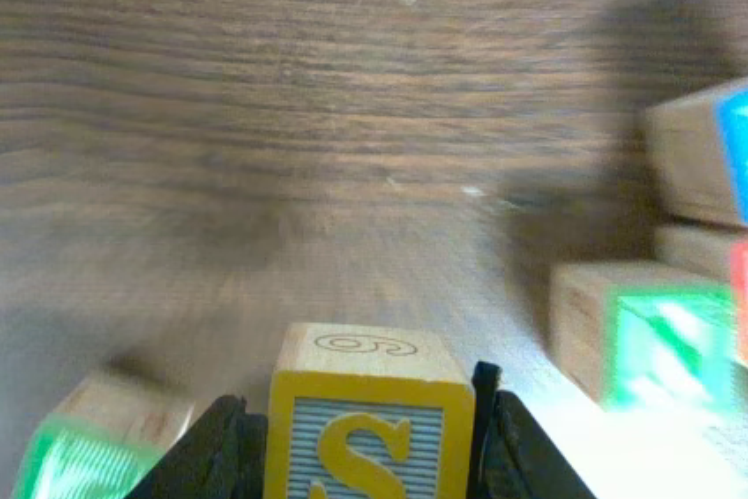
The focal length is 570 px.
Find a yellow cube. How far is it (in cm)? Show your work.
Pixel: (373, 404)
Opposite edges: (268, 429), (470, 444)
Size in pixels = √((470 - 268)² + (444 - 429)²) = 203 px
Physical size ≈ 2.8 cm
Depth = focal length × physical size / size in pixels = 570 × 2.8 / 203 = 7.9 cm
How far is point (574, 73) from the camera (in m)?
0.153
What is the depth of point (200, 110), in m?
0.152
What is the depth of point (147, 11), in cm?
14.9
